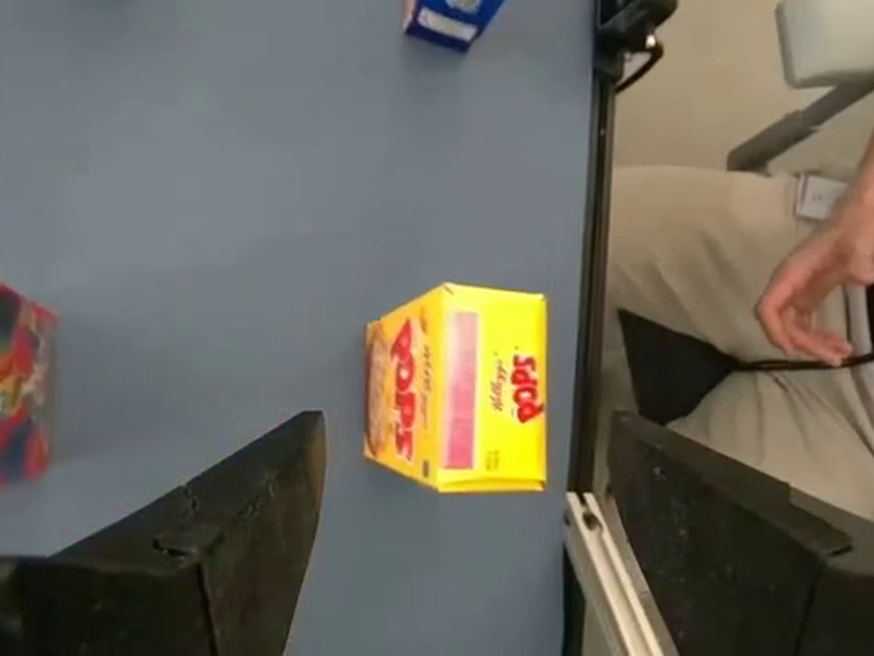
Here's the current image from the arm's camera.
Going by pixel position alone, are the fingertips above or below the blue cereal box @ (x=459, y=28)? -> below
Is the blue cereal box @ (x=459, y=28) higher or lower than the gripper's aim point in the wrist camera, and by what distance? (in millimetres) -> up 105
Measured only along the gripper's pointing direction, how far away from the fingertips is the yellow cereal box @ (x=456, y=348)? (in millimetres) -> 85
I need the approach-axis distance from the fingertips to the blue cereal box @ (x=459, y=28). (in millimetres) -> 282
